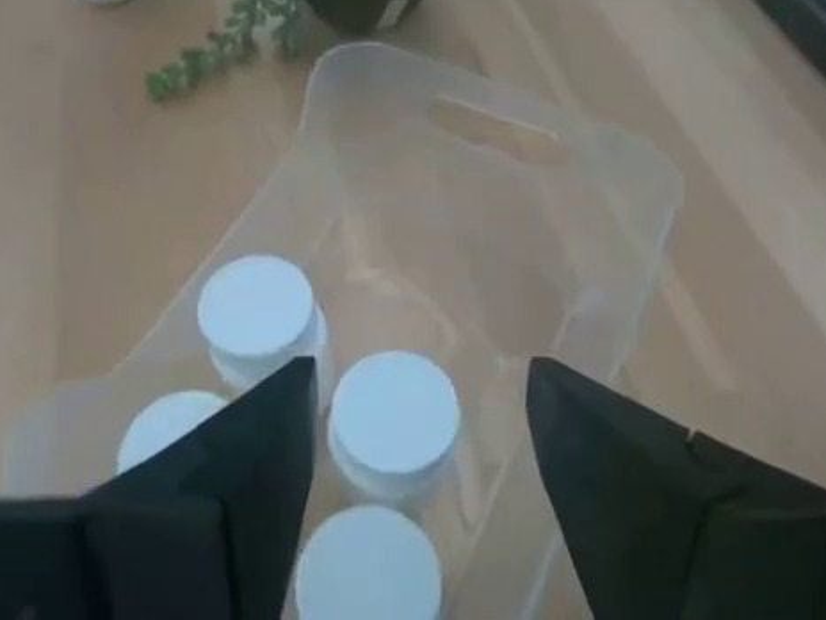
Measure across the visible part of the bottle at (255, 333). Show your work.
Physical size ≈ 3.9 cm
Opposite edges: (202, 333), (326, 333)
Size in the image = 326 − 202 = 124 px
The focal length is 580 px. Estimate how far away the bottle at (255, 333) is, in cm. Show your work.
Distance from the camera = focal length × physical size / size in the image = 580 × 3.9 / 124 = 18.2 cm
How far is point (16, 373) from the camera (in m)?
0.245
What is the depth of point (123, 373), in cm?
24.6
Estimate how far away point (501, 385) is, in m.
0.243
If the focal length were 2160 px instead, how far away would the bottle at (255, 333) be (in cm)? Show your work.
Distance from the camera = focal length × physical size / size in the image = 2160 × 3.9 / 124 = 67.9 cm
